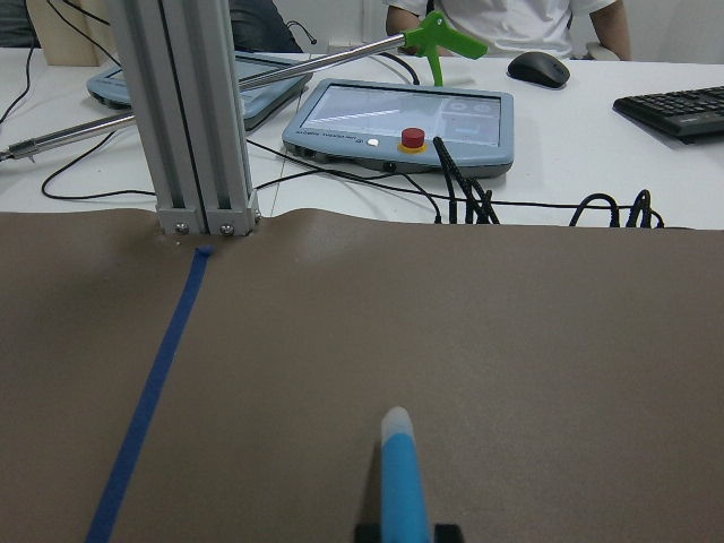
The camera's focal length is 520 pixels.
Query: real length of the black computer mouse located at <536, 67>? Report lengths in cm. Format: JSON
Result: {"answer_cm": 10}
